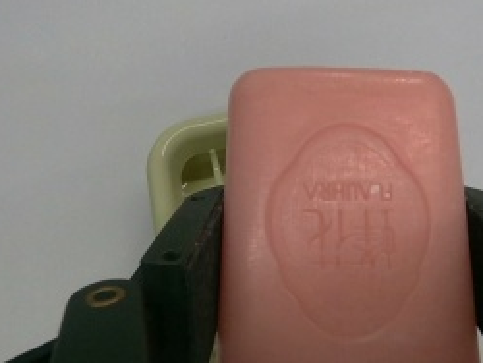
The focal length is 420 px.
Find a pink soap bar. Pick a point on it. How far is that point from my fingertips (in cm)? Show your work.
Where the fingertips would meet: pixel (331, 221), depth ≈ 11.4 cm
Pink soap bar: pixel (348, 336), depth ≈ 7.0 cm
Forward = object depth − fingertip depth = 7.0 − 11.4 = -4.4 cm
Right of the fingertips ≈ -0.1 cm
Down from the fingertips ≈ 1.6 cm
Straight-line distance = √(forward² + right² + down²) = √((-4.4)² + (-0.1)² + 1.6²) = 4.7 cm
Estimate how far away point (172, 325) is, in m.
0.065
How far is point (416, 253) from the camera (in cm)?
7.3
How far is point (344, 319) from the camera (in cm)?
7.0
